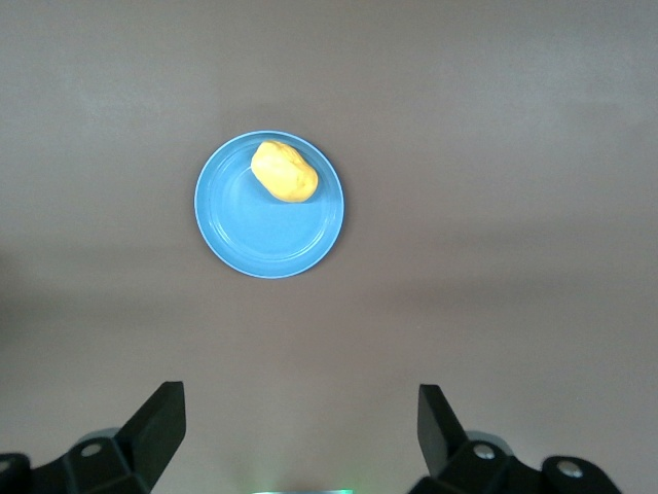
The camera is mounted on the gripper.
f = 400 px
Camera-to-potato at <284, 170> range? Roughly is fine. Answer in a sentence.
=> Relative to the camera, the potato at <284, 170> sits at a depth of 492 mm.
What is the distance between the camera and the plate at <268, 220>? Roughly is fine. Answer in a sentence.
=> From the look of it, the plate at <268, 220> is 554 mm from the camera.
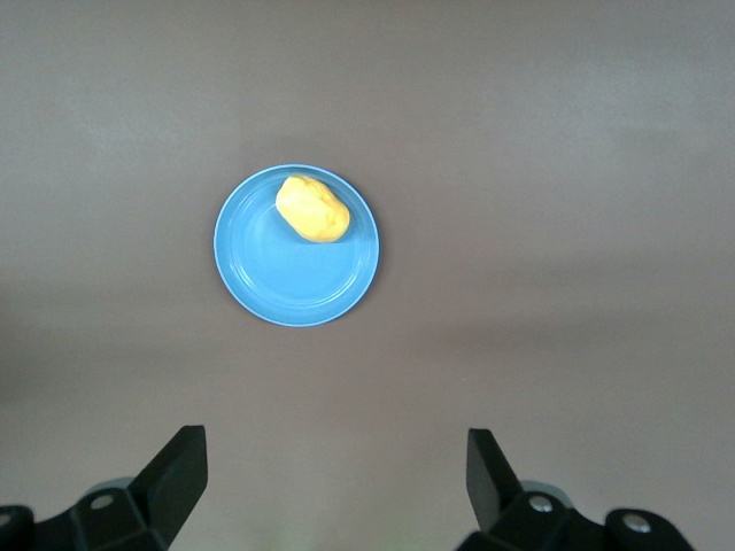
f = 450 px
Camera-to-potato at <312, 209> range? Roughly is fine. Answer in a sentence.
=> Relative to the camera, the potato at <312, 209> sits at a depth of 499 mm.
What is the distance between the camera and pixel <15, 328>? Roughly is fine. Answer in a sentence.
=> From the look of it, pixel <15, 328> is 576 mm from the camera.
